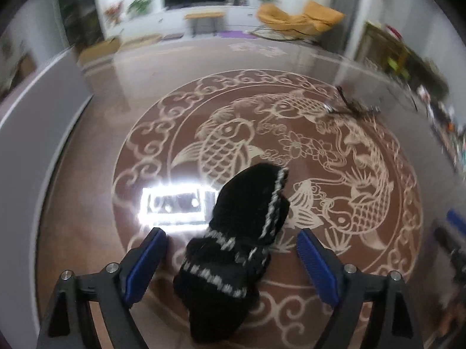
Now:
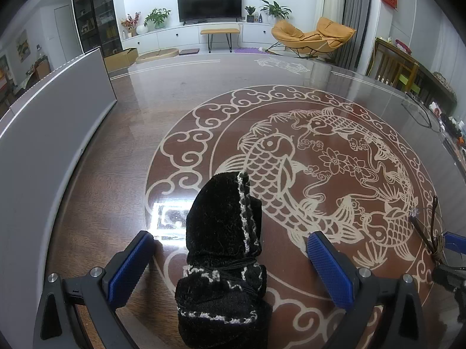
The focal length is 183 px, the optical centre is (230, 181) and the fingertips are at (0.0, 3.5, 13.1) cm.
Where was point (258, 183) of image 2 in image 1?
[213, 168]
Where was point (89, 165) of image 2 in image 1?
[67, 160]
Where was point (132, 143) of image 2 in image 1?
[104, 136]
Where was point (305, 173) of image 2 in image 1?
[261, 158]
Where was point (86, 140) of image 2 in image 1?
[64, 136]
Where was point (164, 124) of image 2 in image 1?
[133, 115]
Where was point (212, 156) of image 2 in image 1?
[172, 145]
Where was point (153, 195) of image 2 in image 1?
[119, 186]
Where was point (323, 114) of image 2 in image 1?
[291, 97]
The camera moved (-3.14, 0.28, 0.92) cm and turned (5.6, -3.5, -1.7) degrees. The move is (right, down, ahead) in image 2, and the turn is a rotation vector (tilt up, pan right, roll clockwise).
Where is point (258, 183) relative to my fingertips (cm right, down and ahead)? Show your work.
Same point in image 1: (213, 168)
Lens distortion: small
Corrected for the turn = (213, 168) rotated by (-5.6, 3.5, 1.7) degrees = (224, 186)
Shift in x = 224 - 258 = -34 px
Pixels from centre = 224 - 230 = -6 px
Depth = (focal length × move right - pixels from centre × move ahead) / shift = (183 × (-3.14) - (-6) × 0.92) / (-34) = (-574.62 - (-5.52)) / (-34) = -569.1 / (-34) = 16.7 cm
Right of the camera = (x - centre x) × depth / focal length = (258 - 230) × 16.7 / 183 = 2.6 cm
Down from the camera = (y - centre y) × depth / focal length = (183 - 181) × 16.7 / 183 = 0.2 cm
Offset = (right, down, depth) - fingertips = (2.6, 0.2, 16.7) - (0.0, 3.5, 13.1) = (2.6, -3.3, 3.6) cm
Is that point where the fingertips would close? no
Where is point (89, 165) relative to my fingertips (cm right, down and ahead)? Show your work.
Same point in image 1: (67, 160)
Lens distortion: too large to triangulate
Estimated depth ≈ 18.3 cm
Right of the camera ≈ -18.3 cm
Down from the camera ≈ -2.1 cm
Offset = (right, down, depth) - fingertips = (-18.3, -2.1, 18.3) - (0.0, 3.5, 13.1) = (-18.3, -5.6, 5.2) cm
Is that point where the fingertips would close? no
